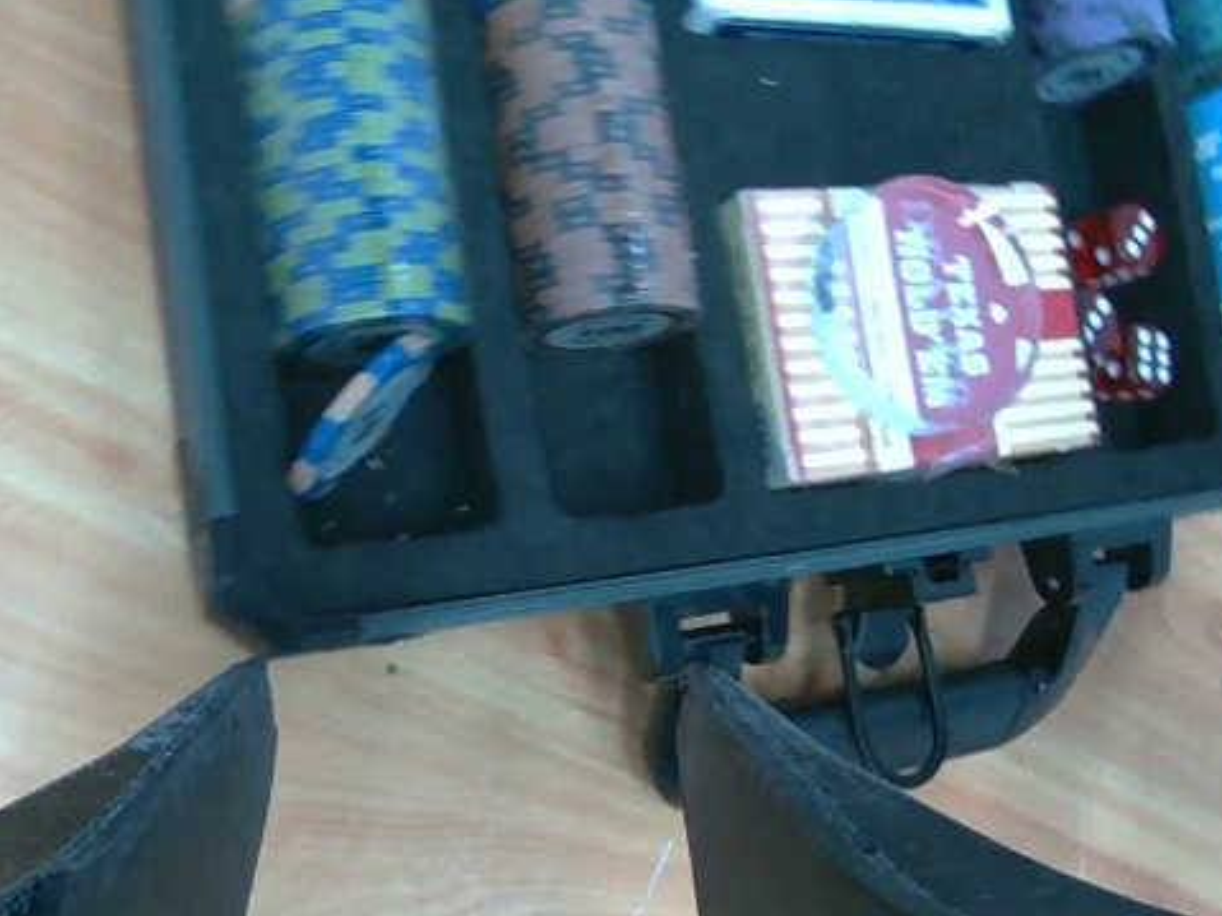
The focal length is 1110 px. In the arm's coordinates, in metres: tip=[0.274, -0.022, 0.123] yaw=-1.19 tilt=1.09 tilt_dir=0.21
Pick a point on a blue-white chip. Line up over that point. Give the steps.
Blue-white chip: pixel (363, 412)
Going straight down, the gripper lands at: (314, 713)
Gap right in the image ≈ -0.006 m, after correcting for the viewing angle (in raw pixels, the point is right of the landing spot)
Gap up in the image ≈ 0.053 m
Image right, in the arm's axes = (cos(yaw), sin(yaw)) = (cos(-1.19), sin(-1.19)) = (0.372, -0.928)
Image up, in the arm's axes = (-sin(yaw), cos(yaw)) = (0.928, 0.372)
Move = gap right × image right + gap up × image up = -0.006 × (0.372, -0.928) + 0.053 × (0.928, 0.372) = (0.047, 0.025) m
Target = tip + move = (0.274, -0.022) + (0.047, 0.025) = (0.321, 0.003) m
Length of the move = √(0.047² + 0.025²) = 0.053 m
Lined up already (within 0.02 m)? 0.053 ≥ 0.02, so no
